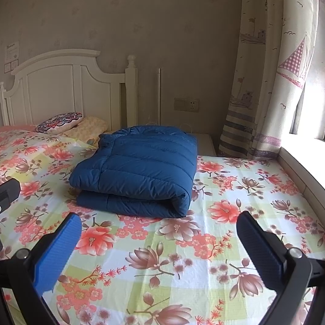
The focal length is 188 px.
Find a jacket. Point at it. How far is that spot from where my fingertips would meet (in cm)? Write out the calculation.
Where the fingertips would meet: at (161, 213), depth ≈ 12.9 cm
Jacket: at (139, 167), depth ≈ 34.9 cm
Forward = object depth − fingertip depth = 34.9 − 12.9 = 22.0 cm
Right of the fingertips ≈ -4.0 cm
Down from the fingertips ≈ -2.5 cm
Total distance = √(forward² + right² + down²) = √(22.0² + (-4.0)² + (-2.5)²) = 22.5 cm
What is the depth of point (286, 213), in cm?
34.8
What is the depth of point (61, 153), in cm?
59.7
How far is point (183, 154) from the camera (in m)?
0.399
